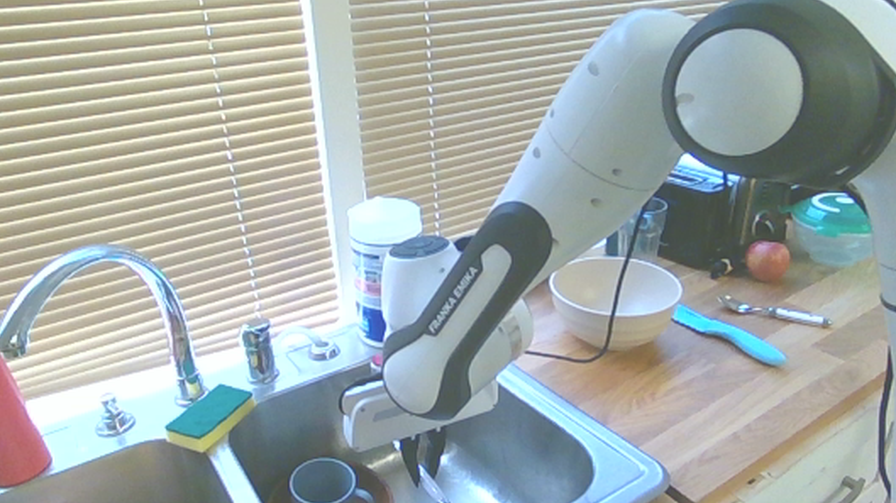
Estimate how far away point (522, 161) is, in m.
0.554
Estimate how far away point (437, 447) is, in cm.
85.7
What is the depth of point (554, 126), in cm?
51.7
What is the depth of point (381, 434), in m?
0.800
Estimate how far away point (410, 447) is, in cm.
83.8
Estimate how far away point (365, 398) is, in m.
0.774
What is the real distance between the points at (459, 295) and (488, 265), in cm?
4.1
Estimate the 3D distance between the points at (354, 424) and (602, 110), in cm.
47.2
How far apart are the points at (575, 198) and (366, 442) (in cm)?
42.7
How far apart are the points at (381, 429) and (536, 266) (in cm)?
35.7
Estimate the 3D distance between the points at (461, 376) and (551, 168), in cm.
20.8
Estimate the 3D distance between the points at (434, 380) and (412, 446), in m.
0.263
